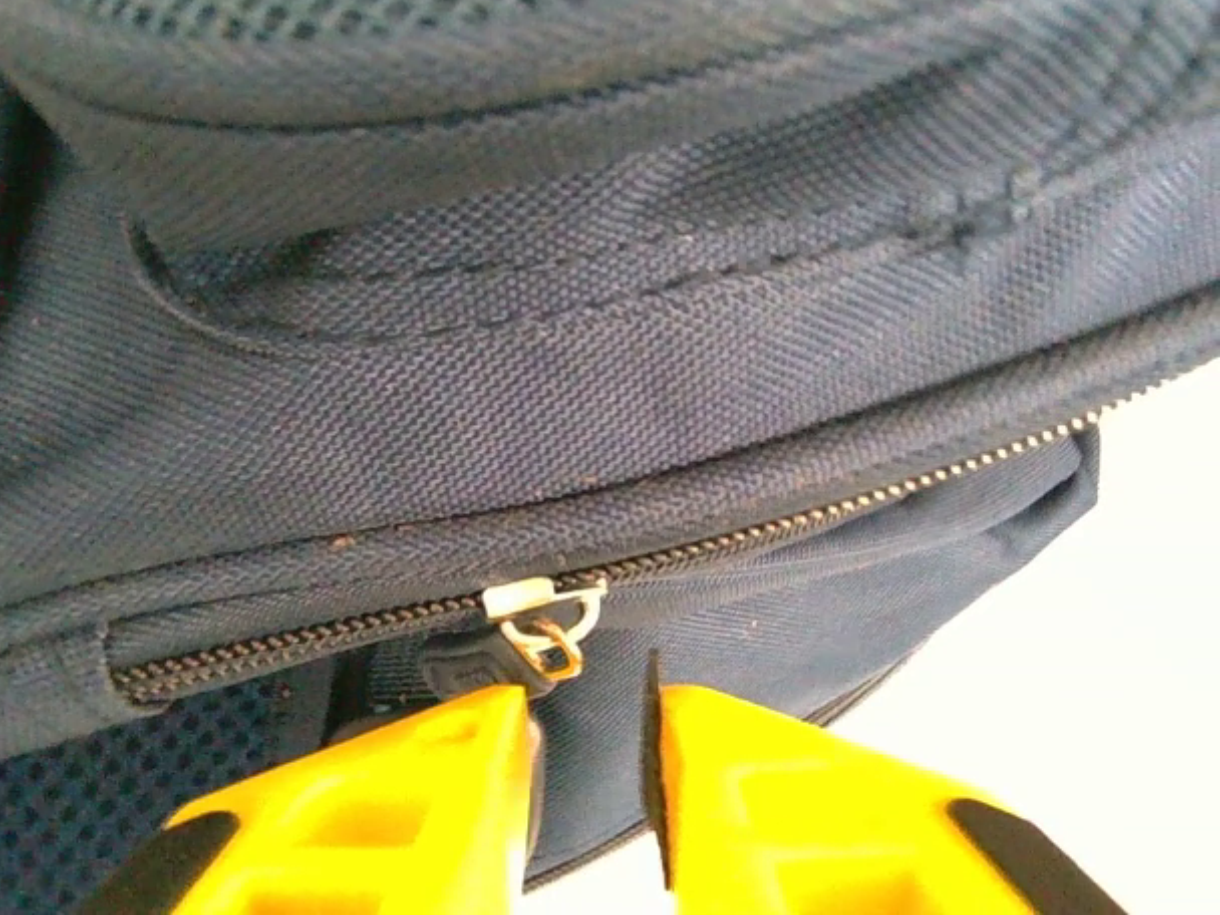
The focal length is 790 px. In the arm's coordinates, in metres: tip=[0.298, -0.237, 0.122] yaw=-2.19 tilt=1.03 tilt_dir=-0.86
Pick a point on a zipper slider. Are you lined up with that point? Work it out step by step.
Zipper slider: at (544, 617)
Going straight down, the gripper lands at: (528, 750)
Gap right in the image ~ -0.008 m (measured in the arm's xy plane; from this camera angle, the point appears right of the landing spot)
Gap up in the image ~ 0.011 m
Image right, in the arm's axes = (cos(yaw), sin(yaw)) = (cos(-2.19), sin(-2.19)) = (-0.580, -0.814)
Image up, in the arm's axes = (-sin(yaw), cos(yaw)) = (0.814, -0.580)
Move = gap right * image right + gap up * image up = -0.008 * (-0.580, -0.814) + 0.011 * (0.814, -0.580) = (0.014, 0.000) m
Target = tip + move = (0.298, -0.237) + (0.014, 0.000) = (0.312, -0.237) m
Distance to move = sqrt(0.014**2 + 0.000**2) = 0.014 m
Lined up (within 0.02 m)? 0.014 < 0.02, so yes
